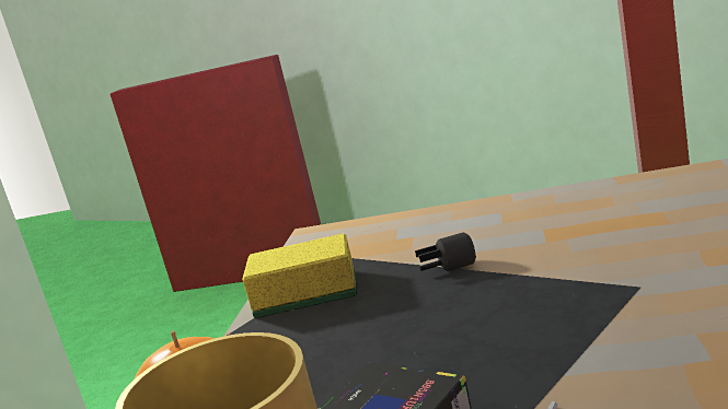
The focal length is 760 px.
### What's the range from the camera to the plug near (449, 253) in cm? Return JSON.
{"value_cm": 62.8}

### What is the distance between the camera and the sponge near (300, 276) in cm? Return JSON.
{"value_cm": 62.7}

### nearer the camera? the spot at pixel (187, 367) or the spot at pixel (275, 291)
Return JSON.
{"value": "spot at pixel (187, 367)"}

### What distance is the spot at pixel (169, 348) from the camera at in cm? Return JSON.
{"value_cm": 44.9}

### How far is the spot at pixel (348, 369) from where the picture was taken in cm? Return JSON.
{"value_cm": 52.0}

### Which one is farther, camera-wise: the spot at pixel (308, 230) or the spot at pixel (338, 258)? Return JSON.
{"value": "spot at pixel (308, 230)"}

